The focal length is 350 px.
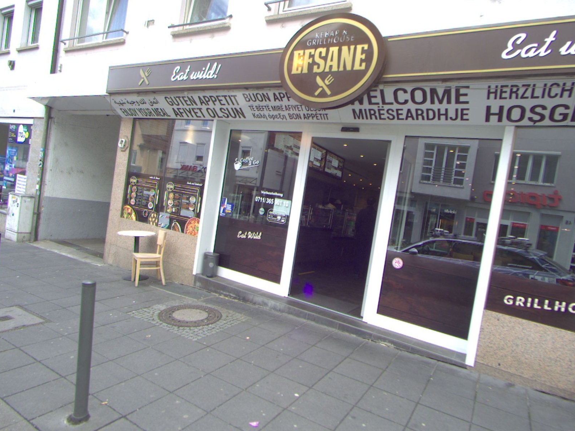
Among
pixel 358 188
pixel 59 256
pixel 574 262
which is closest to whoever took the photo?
pixel 59 256

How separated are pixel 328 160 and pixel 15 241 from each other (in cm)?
751

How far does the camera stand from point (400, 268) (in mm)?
4391

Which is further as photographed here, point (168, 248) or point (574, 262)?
point (574, 262)

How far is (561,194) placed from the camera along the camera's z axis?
8.33 m

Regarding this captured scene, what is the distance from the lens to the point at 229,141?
593 centimetres

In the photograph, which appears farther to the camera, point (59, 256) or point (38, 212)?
point (38, 212)

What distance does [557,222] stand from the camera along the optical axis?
11444mm

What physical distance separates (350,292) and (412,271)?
82.7 inches

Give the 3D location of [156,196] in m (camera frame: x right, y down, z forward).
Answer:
(-2.35, -0.32, 6.41)

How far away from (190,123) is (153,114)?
2.18ft

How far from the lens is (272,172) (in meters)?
28.8

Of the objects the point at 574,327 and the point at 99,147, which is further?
the point at 99,147

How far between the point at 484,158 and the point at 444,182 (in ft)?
12.4

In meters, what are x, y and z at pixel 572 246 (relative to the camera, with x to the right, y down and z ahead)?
(9.16, 0.95, 11.23)

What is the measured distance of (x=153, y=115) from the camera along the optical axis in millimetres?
6433

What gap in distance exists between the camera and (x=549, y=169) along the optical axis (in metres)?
6.00

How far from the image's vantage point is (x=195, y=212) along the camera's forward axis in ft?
19.1

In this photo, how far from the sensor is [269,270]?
537cm

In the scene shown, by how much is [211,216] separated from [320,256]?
359 cm

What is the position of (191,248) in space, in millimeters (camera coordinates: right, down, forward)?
(-1581, 527, 5850)

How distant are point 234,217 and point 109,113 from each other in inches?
157

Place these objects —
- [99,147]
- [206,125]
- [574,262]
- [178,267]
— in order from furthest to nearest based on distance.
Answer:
[574,262] > [99,147] > [206,125] > [178,267]
